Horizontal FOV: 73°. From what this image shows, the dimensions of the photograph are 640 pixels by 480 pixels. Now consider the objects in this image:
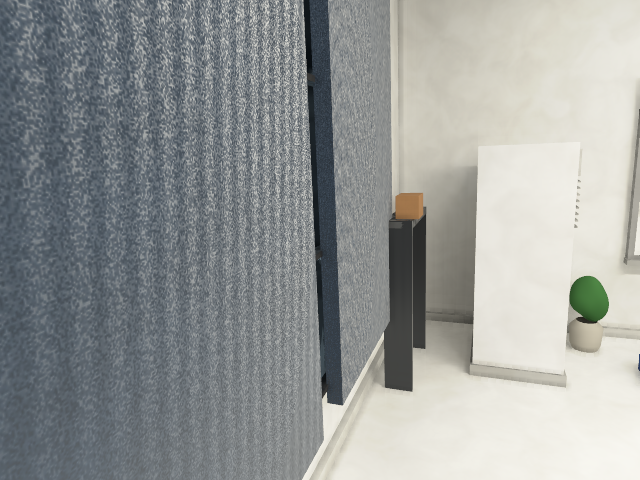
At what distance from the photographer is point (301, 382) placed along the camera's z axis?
1.809m

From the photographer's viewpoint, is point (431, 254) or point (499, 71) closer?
point (499, 71)

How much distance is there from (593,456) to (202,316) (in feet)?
9.316

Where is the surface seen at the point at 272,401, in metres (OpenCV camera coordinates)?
(-0.170, 0.579, 1.560)

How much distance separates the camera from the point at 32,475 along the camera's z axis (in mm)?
725

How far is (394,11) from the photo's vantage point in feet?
14.412

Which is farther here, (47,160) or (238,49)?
(238,49)

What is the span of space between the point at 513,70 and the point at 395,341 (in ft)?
9.518

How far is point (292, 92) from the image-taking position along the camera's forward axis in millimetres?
1643

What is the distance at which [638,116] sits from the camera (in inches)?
157.41

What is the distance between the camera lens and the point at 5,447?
683mm

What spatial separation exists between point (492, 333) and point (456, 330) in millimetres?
1068

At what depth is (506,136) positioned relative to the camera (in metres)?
4.414

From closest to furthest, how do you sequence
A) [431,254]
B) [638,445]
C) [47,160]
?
[47,160] → [638,445] → [431,254]

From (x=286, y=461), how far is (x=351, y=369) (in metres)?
0.882

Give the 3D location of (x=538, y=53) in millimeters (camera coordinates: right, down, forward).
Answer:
(2097, -1790, 4174)

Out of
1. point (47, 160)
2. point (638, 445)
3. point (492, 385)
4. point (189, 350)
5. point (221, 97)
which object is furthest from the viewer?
point (492, 385)

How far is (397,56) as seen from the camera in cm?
460.3

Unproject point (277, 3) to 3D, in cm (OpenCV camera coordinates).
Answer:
(-14.7, -81.9, 150.6)

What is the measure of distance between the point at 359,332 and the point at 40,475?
2.047m

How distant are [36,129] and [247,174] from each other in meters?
0.680

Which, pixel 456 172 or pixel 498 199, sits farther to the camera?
pixel 456 172

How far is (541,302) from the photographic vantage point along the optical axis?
348.6cm
